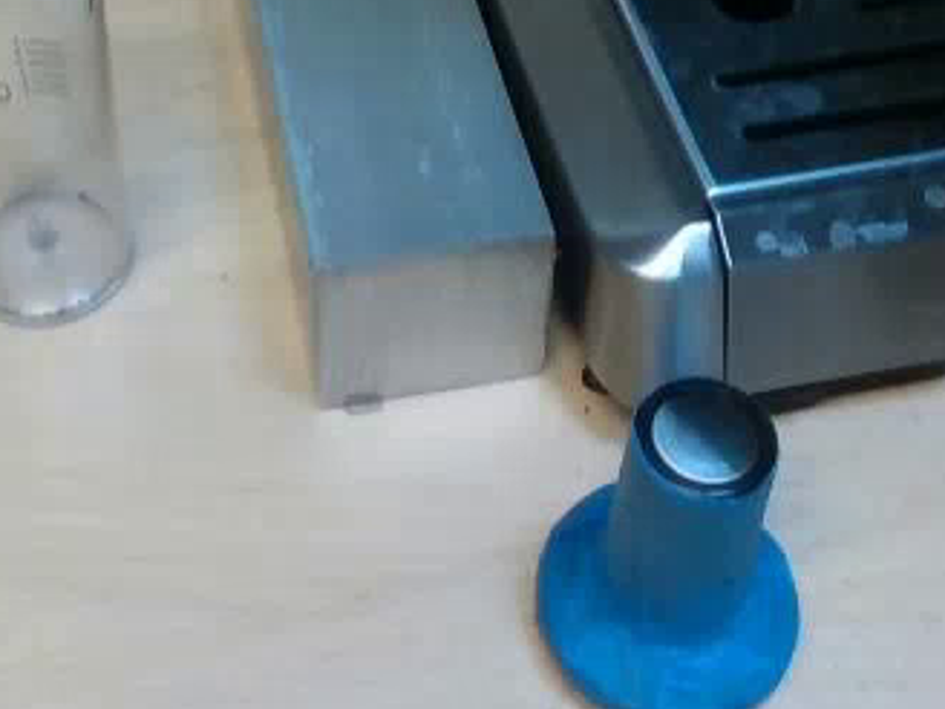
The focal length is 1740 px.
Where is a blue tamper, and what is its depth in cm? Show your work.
Pixel: (669, 606)
Edge pixels: (543, 553), (782, 553)
Span in the image = 782 - 543 = 239 px
True span ≈ 4.5 cm
Distance from the camera = focal length * true span / span in the image = 1740 * 4.5 / 239 = 32.8 cm
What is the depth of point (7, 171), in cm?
36.2
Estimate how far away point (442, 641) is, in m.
0.349
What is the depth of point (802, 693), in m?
0.339
